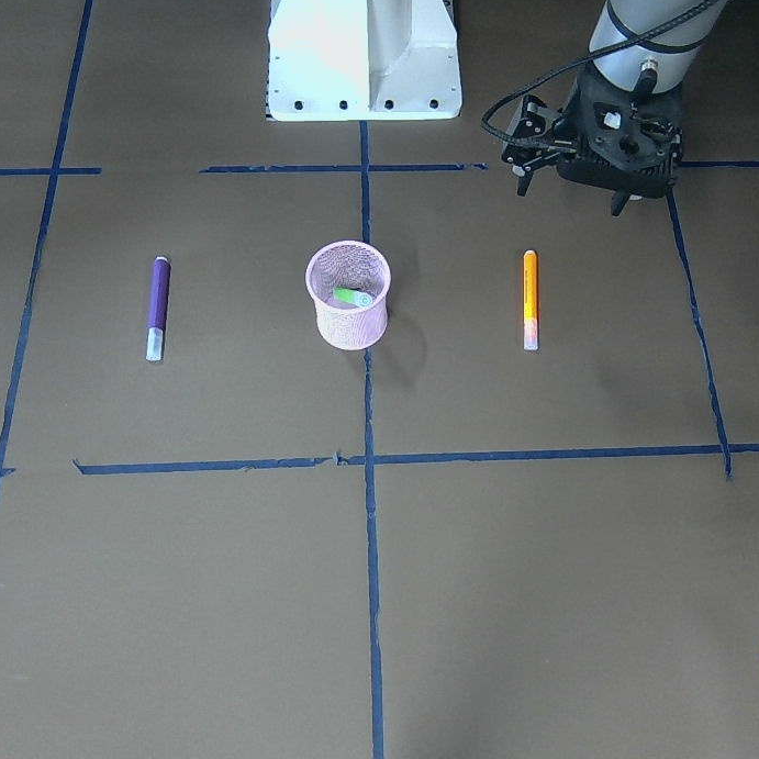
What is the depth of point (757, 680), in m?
0.76
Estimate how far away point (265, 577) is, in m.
0.78
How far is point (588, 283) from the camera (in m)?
0.94
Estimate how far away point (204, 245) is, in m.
0.94
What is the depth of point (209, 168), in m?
0.98
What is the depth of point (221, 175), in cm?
97.8
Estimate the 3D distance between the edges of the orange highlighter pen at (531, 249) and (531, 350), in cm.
13.3
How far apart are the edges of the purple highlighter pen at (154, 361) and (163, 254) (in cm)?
13.5
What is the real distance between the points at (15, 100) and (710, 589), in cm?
105.3
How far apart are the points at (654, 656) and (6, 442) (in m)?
0.72
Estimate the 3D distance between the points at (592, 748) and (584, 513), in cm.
22.8
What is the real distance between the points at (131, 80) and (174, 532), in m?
0.63
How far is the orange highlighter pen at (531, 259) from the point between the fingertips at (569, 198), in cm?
22.1
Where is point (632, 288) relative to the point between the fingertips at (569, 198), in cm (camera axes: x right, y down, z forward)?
12.0, 6.2, 21.8
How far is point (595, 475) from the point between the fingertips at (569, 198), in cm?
30.9
